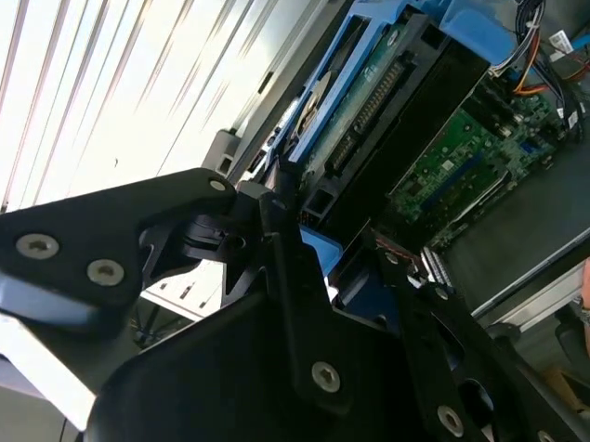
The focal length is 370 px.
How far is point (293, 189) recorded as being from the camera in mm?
136

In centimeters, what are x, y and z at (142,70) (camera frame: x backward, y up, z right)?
(-46.0, 19.1, -19.3)

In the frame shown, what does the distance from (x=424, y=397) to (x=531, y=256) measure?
436 mm

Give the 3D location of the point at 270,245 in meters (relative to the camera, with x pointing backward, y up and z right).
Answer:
(-0.097, -0.006, -0.006)

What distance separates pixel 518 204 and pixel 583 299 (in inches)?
12.01

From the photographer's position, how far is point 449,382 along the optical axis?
0.081 m

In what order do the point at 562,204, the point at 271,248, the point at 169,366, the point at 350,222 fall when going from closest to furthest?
the point at 169,366
the point at 271,248
the point at 350,222
the point at 562,204

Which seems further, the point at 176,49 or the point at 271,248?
the point at 176,49

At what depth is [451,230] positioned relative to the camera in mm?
559

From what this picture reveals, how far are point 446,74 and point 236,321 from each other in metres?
0.087

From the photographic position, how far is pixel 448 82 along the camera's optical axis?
0.103 m

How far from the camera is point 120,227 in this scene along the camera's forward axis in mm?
81

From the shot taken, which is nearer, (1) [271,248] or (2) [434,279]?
(1) [271,248]

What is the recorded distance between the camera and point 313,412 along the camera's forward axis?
2.59 inches

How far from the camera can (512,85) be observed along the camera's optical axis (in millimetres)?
425

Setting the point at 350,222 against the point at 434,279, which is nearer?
the point at 350,222

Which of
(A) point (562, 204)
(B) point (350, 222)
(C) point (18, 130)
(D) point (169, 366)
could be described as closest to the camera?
(D) point (169, 366)

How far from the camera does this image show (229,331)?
0.074 metres

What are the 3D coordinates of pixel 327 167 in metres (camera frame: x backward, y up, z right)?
(-0.122, 0.018, 0.011)

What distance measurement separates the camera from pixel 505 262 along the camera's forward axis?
0.463 meters

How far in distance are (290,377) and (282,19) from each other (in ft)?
1.461

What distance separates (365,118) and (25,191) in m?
0.631

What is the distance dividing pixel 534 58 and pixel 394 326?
415 millimetres
